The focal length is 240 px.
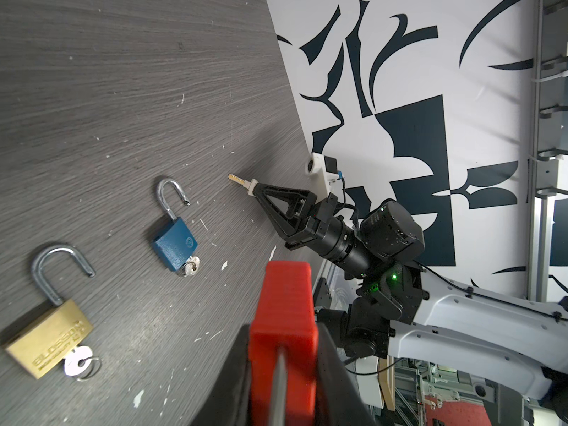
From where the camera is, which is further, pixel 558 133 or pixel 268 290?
pixel 558 133

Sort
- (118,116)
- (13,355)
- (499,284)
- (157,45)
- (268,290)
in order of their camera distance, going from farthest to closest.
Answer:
(499,284) → (157,45) → (118,116) → (13,355) → (268,290)

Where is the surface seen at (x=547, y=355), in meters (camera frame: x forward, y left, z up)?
(0.299, -0.318, -0.162)

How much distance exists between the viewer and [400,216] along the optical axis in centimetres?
31.2

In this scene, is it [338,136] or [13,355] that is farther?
[338,136]

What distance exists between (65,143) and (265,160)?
0.905 feet

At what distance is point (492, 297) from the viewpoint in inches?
13.18

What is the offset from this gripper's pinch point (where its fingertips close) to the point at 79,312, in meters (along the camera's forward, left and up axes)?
(0.068, 0.139, -0.017)

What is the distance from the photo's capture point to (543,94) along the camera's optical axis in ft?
1.372

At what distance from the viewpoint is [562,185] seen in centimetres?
47.8

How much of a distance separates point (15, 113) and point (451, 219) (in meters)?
0.754

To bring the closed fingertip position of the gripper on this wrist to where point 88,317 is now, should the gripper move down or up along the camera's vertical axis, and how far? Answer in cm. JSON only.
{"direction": "down", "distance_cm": 2.4}

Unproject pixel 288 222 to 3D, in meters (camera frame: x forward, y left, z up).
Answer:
(0.319, -0.006, -0.011)

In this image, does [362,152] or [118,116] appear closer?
[118,116]

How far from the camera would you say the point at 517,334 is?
0.306 metres

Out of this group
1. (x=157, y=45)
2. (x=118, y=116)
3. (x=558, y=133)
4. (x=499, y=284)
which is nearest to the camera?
(x=118, y=116)

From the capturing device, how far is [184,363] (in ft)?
0.792

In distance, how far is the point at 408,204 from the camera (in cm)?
62.9

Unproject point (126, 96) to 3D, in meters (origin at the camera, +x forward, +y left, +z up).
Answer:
(0.211, 0.144, 0.100)

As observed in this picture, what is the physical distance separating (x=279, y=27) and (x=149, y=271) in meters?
0.573

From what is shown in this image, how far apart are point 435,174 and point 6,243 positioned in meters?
0.687

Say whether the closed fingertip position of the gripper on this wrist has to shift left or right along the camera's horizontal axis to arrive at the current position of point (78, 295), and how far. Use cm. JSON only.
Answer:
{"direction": "left", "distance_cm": 14.6}

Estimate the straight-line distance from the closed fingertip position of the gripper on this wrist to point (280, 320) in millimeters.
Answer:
27

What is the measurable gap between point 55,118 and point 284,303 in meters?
0.208

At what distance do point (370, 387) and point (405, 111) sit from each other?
27.29 inches

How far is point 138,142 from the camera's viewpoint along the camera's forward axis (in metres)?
0.218

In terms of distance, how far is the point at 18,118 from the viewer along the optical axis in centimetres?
15.0
